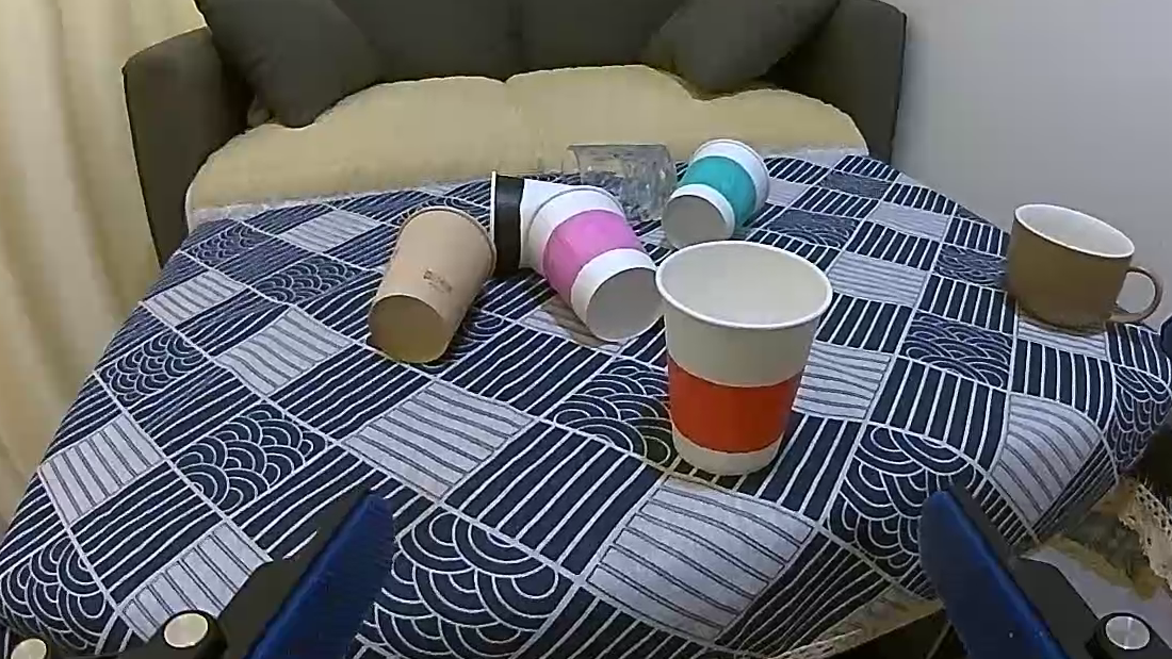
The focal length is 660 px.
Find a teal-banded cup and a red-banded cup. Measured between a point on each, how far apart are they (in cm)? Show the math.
Teal-banded cup: at (725, 186), depth ≈ 49.8 cm
Red-banded cup: at (743, 307), depth ≈ 27.3 cm
Difference across the image ≈ 9.5 cm
Depth difference = 49.8 - 27.3 = 22.5 cm
Distance = sqrt(difference across the image^2 + depth difference^2) = sqrt(9.5^2 + 22.5^2) = 24.4 cm
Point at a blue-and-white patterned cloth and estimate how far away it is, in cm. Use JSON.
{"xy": [571, 566], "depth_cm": 25.2}
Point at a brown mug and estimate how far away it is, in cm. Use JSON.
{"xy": [1069, 264], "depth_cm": 39.1}
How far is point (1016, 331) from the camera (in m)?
0.419
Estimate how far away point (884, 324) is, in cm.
42.0
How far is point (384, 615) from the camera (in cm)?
22.5
